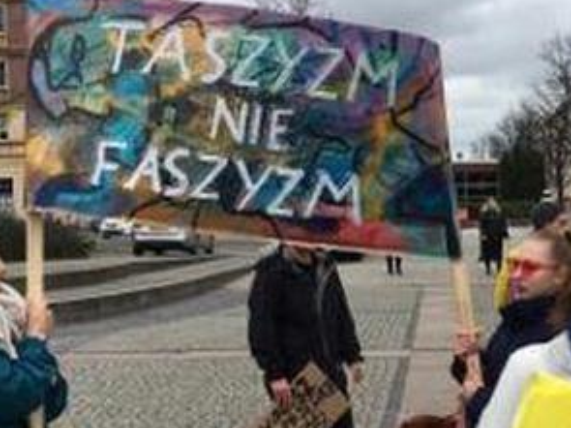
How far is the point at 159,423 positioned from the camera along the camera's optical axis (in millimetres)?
11993

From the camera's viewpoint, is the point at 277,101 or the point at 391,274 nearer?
the point at 277,101

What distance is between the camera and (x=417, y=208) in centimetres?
553

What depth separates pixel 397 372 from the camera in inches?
592

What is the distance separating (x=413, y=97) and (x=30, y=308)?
68.8 inches

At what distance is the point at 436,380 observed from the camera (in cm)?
1414

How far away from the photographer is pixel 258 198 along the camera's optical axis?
5.55 metres

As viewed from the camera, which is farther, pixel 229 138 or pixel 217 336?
pixel 217 336

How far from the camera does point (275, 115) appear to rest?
552cm

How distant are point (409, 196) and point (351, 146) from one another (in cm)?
30

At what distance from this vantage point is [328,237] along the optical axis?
5565 millimetres

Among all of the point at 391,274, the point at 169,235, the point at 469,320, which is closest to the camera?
the point at 469,320

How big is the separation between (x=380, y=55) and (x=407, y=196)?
0.56 meters

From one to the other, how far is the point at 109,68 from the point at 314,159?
85cm

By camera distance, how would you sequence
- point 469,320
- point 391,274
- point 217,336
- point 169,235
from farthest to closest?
point 169,235 → point 391,274 → point 217,336 → point 469,320

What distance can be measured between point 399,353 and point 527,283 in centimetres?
1254

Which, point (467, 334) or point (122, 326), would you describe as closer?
point (467, 334)

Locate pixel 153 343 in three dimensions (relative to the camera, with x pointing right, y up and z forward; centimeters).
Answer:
(-175, -173, 1908)

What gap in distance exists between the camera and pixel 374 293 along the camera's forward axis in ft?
94.9

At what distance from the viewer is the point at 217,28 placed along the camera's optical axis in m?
5.48

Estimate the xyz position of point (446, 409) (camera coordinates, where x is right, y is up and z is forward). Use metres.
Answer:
(1.37, -1.67, 12.02)

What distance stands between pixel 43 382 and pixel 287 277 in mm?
3304

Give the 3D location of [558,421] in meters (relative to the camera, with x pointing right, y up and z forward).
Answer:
(0.52, -0.40, 2.68)
